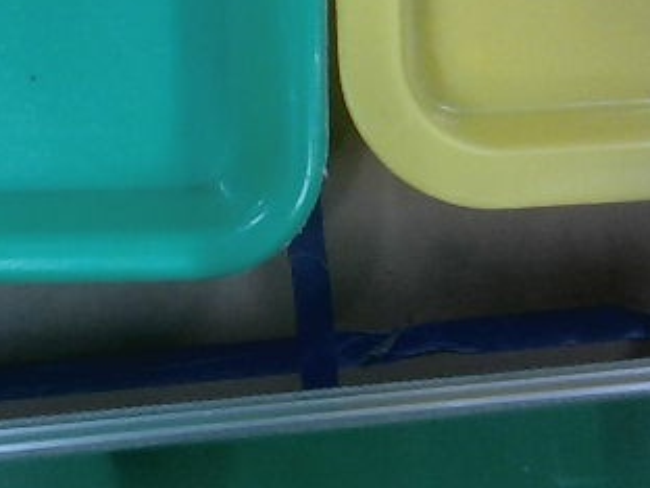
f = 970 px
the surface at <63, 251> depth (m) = 0.219
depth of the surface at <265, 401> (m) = 0.202
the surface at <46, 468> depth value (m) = 0.184
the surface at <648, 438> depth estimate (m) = 0.201
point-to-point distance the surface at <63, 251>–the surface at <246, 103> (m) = 0.058
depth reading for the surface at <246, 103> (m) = 0.238
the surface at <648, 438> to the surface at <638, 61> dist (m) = 0.108
